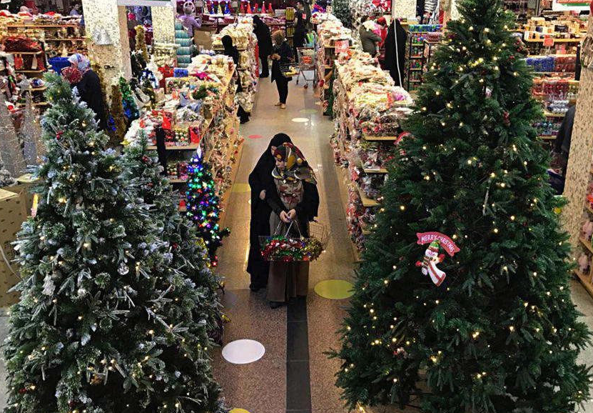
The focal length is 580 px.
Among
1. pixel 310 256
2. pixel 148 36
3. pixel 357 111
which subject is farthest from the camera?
pixel 148 36

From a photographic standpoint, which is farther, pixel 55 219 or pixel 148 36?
pixel 148 36

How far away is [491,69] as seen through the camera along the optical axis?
3.06 meters

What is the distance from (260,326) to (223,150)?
3.42 meters

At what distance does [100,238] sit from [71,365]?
2.09 feet

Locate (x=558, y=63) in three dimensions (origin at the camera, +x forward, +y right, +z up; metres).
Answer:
(9.23, 4.21, 2.30)

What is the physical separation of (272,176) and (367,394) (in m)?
2.32

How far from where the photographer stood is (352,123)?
6.38m

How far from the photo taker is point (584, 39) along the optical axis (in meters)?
5.52

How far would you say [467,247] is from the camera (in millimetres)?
3150

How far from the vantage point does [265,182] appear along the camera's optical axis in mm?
5254

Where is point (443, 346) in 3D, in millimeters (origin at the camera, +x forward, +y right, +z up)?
(3232, 819, -777)

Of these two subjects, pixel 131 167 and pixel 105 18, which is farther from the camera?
pixel 105 18

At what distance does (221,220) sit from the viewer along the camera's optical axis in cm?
719

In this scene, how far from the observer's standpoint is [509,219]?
312 cm

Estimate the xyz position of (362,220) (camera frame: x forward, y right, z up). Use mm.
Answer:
(5779, 661, -138)

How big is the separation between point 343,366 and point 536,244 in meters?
1.46

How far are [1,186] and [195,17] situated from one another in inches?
560

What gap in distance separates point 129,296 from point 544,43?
409 inches

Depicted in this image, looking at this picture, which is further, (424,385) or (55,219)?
(424,385)

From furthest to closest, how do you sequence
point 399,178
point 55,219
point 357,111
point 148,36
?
point 148,36 → point 357,111 → point 399,178 → point 55,219

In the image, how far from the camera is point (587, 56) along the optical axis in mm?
5383

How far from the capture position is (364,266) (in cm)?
361
